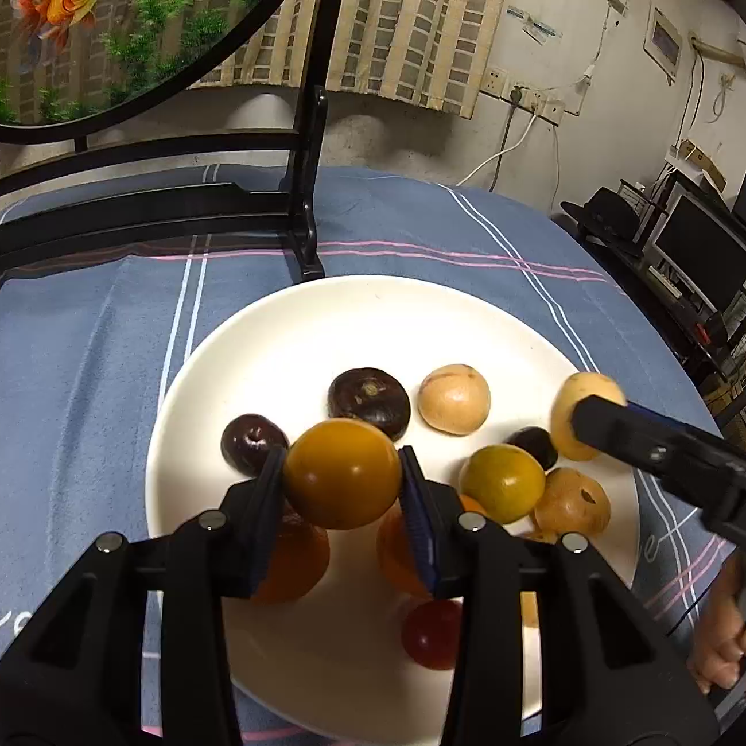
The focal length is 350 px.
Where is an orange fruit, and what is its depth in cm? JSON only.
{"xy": [343, 474], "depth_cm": 9.3}
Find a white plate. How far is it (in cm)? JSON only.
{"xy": [341, 326], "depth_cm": 21.0}
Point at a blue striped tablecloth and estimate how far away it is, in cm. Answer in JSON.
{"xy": [54, 372], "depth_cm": 16.6}
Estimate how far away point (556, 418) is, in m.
0.123
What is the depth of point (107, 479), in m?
0.138
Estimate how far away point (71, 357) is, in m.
0.176
